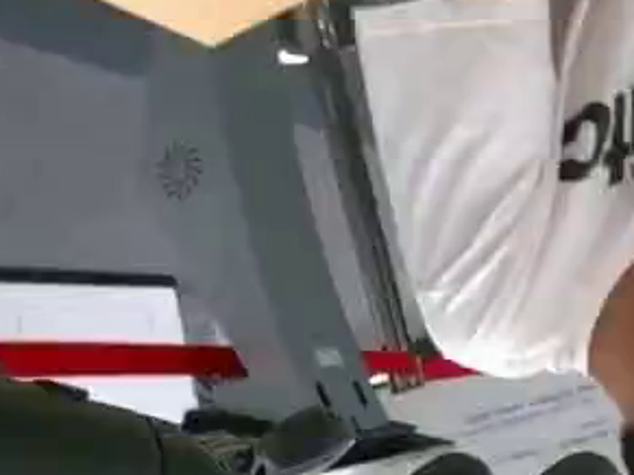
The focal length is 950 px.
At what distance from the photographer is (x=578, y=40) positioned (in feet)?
2.363

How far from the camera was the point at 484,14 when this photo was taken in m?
0.696

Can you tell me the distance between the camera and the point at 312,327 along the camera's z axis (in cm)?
154.7

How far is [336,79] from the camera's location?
2.265 metres

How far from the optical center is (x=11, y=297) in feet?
13.374

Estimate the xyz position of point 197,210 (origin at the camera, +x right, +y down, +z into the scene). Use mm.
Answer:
(-191, -46, 1609)

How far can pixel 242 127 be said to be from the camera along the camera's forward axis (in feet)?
5.356

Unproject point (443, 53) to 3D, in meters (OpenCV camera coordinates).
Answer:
(0.097, -0.140, 0.710)

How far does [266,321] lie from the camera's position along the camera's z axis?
150.2cm

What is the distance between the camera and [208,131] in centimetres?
160.9

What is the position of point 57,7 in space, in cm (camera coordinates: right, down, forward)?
(-51.6, -46.9, 201.4)

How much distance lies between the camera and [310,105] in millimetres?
2291

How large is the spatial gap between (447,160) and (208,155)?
0.924 metres
